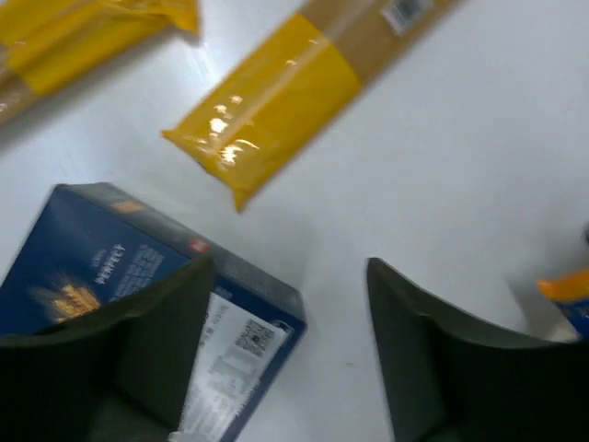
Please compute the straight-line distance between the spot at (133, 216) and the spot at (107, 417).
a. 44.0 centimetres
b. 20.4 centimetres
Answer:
b
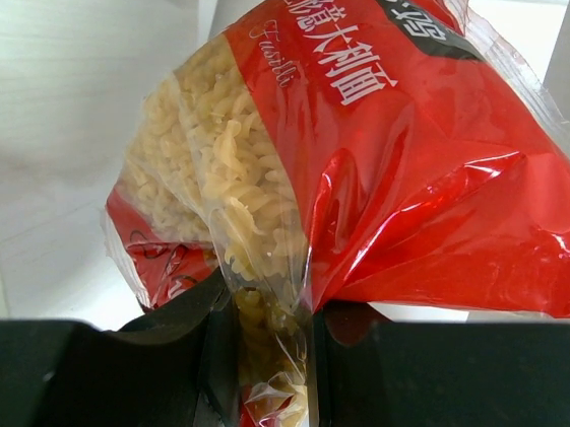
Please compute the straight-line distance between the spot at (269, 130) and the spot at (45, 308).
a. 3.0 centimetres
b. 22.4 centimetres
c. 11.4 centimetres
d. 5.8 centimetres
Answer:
b
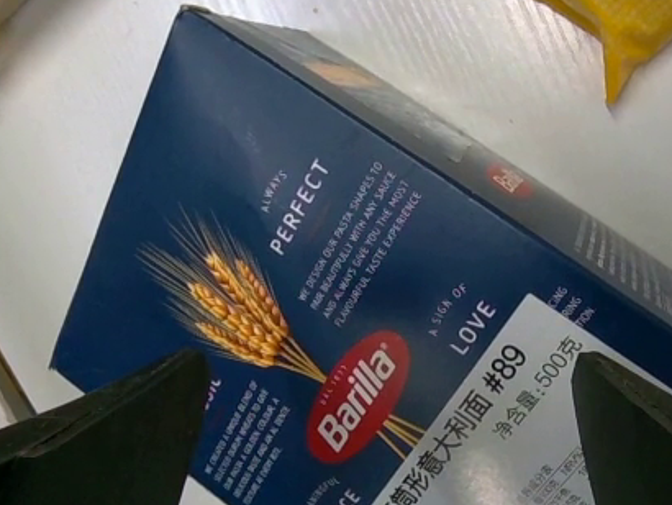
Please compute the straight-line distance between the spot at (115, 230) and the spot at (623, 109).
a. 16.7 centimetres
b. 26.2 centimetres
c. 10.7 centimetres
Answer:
a
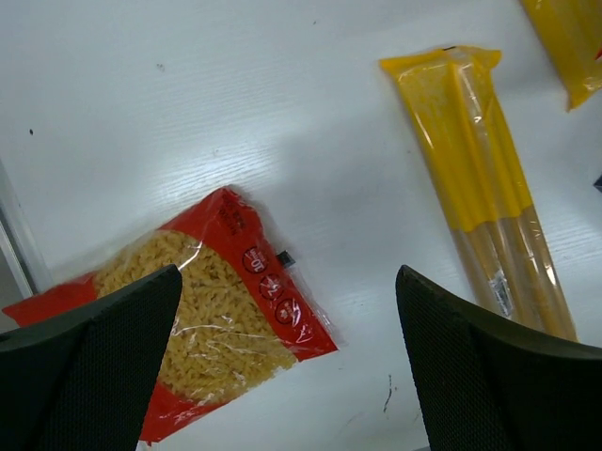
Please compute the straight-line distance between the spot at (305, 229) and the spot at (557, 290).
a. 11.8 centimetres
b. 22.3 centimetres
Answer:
b
